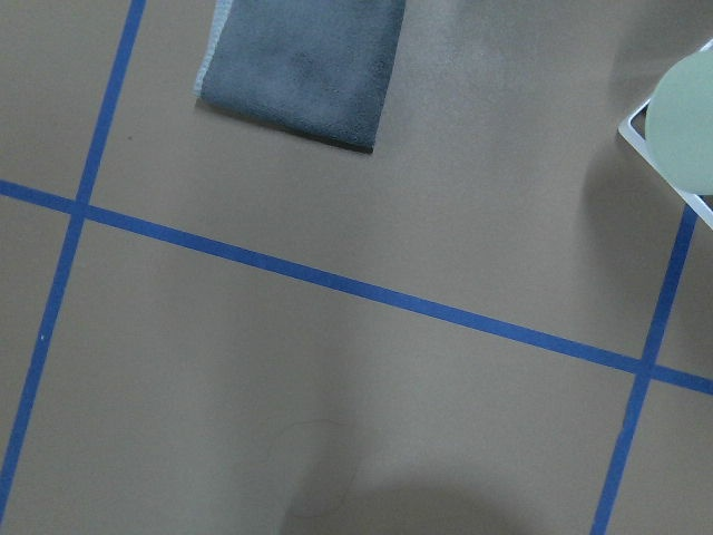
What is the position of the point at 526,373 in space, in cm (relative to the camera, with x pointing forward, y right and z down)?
(34.5, 11.3, 7.2)

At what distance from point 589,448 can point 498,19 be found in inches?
11.54

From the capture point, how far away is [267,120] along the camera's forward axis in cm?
35.0

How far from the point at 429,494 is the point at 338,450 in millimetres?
68

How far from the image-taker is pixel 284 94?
340 millimetres

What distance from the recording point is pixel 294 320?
13.80 inches

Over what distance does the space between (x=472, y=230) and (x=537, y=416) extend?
0.13 metres

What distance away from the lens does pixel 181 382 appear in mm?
354

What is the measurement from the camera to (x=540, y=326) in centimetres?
34.5

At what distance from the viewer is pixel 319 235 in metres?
0.35

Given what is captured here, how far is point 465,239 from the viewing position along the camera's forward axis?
1.135 feet

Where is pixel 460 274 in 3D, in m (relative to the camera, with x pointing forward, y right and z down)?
(0.346, 0.069, 0.006)

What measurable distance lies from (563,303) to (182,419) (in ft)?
0.89

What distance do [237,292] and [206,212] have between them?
5.9cm

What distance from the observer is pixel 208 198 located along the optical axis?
1.155 feet

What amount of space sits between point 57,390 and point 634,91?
0.44 metres

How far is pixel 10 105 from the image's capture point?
357mm

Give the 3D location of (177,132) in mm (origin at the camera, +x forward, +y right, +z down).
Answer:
(352, -123, -91)
